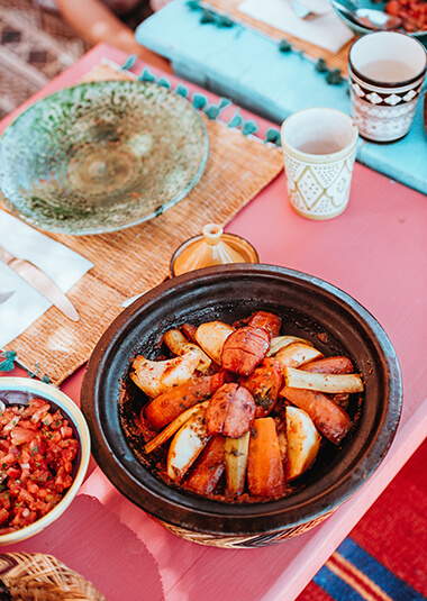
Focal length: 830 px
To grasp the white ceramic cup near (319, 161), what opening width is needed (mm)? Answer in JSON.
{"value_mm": 75}

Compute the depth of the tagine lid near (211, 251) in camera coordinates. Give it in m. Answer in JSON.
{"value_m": 0.821}

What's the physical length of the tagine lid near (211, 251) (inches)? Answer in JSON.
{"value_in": 3.2}

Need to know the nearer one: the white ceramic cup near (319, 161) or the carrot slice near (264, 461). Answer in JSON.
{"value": "carrot slice"}

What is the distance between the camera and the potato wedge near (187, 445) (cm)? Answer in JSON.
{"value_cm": 67.4}

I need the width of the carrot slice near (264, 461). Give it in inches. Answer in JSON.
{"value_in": 1.1}

